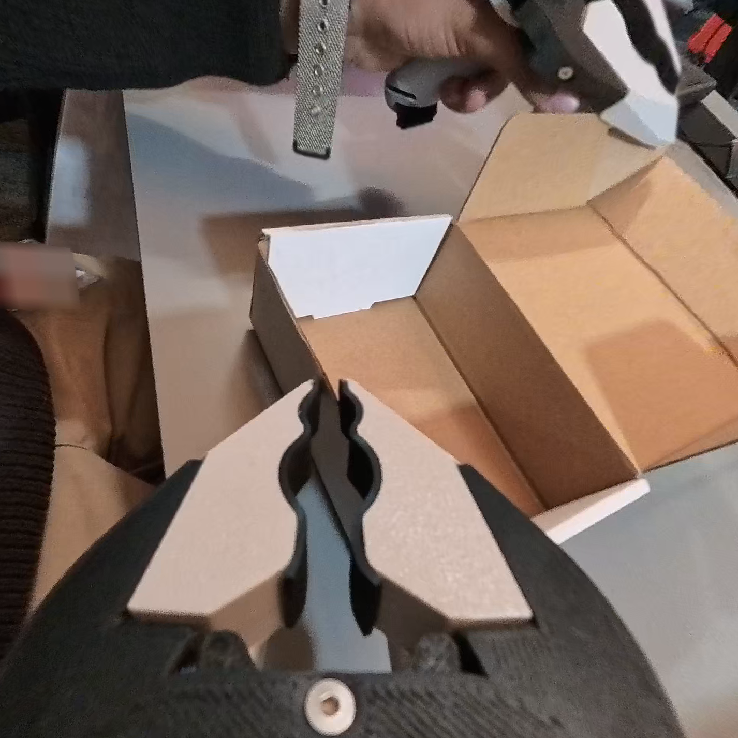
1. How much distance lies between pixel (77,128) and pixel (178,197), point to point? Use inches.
Best guess: 22.2 in.
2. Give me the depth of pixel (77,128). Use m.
I'd say 0.637 m.
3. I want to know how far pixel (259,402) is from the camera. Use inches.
Maybe 7.7 in.
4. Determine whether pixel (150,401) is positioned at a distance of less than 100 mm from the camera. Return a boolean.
false
